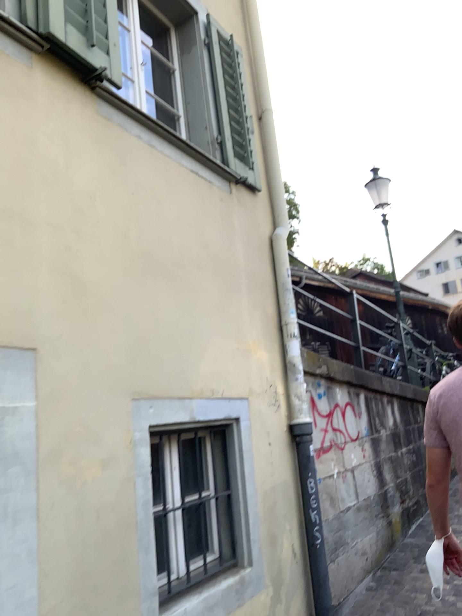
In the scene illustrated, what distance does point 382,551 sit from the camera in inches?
187

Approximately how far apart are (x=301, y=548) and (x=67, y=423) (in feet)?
6.57

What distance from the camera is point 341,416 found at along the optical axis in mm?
4426

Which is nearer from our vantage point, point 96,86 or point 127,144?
point 96,86

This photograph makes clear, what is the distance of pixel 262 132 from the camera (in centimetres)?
397

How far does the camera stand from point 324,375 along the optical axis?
4.30m

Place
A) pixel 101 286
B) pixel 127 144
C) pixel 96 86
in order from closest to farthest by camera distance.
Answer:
pixel 101 286, pixel 96 86, pixel 127 144

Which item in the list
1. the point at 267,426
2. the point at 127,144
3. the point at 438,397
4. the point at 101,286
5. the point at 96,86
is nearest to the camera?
the point at 438,397

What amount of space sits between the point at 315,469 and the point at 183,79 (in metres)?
2.79

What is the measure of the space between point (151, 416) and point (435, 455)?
1217 millimetres

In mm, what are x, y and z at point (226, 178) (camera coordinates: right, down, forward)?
(-38, -846, 3412)

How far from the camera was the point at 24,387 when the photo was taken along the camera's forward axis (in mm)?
1764

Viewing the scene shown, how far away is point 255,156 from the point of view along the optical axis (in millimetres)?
3777

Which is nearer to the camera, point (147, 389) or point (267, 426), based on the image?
point (147, 389)

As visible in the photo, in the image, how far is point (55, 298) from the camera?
1.97 metres

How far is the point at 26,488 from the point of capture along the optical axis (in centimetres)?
171

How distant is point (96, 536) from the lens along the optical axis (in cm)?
192

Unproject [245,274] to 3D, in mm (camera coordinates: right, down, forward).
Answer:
(89, -210, 3400)

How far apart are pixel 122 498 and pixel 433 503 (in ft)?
4.04

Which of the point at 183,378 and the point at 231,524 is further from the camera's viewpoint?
the point at 231,524

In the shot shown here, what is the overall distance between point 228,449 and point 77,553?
4.09 ft

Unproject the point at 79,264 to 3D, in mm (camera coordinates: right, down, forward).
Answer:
(-623, -170, 2111)

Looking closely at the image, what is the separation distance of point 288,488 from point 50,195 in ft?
7.33
